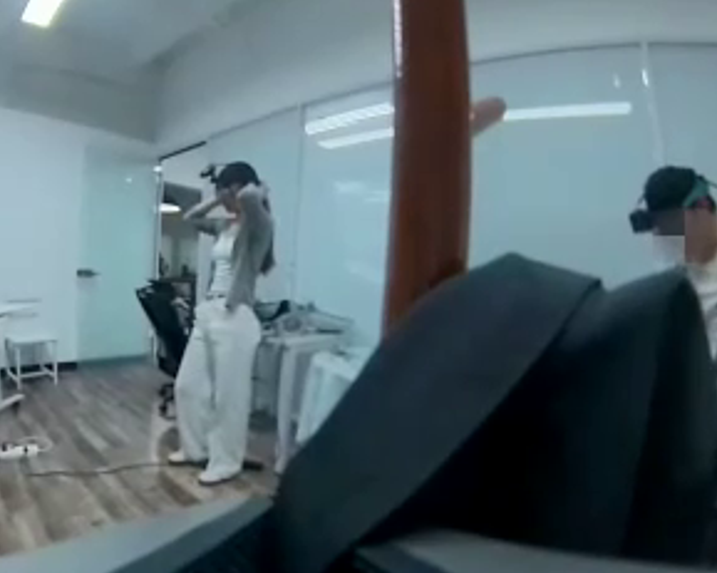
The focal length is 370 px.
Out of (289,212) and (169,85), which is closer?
(289,212)

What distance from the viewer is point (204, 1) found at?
272.3cm

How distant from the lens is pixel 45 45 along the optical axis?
2616mm

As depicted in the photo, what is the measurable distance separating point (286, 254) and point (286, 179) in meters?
0.592

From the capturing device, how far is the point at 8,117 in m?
2.415

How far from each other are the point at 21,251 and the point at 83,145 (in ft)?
4.230

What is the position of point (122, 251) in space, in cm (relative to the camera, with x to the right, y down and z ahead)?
(-251.7, -42.2, 352.8)

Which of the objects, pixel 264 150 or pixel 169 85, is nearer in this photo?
pixel 264 150

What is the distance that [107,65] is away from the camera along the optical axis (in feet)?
10.519

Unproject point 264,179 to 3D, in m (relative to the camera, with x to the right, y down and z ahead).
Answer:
(-0.751, -0.892, 2.973)

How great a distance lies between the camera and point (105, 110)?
3.278m

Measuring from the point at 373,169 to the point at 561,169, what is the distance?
1.140 m

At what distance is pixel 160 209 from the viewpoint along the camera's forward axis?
3854 mm

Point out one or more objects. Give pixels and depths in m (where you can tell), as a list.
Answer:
- black fabric (472, 413)
- rack (425, 65): 0.140 m

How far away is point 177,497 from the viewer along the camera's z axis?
1.515 m

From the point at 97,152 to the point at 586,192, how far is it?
165.84 inches

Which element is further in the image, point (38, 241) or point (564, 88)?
point (38, 241)

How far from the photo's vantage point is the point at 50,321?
2.874 metres
